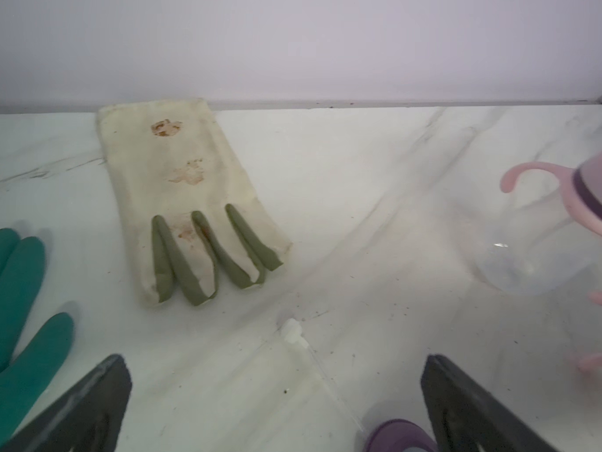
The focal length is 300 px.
**Fingertips to the pink bottle at (559,228): how far?**
About 30.0 cm straight-line.

